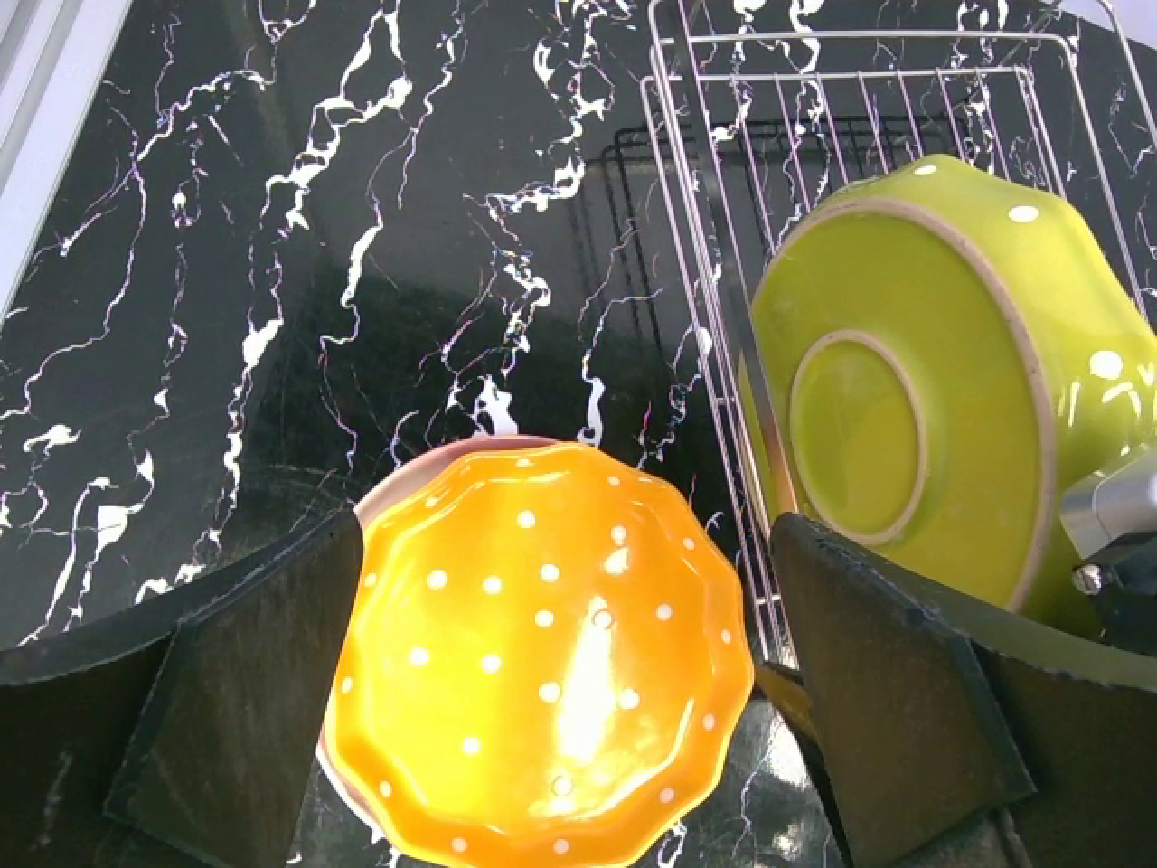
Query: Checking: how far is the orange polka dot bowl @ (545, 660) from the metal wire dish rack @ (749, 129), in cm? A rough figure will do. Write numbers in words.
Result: thirty-four centimetres
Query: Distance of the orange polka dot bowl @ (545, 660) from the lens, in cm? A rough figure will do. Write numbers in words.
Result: thirty-three centimetres
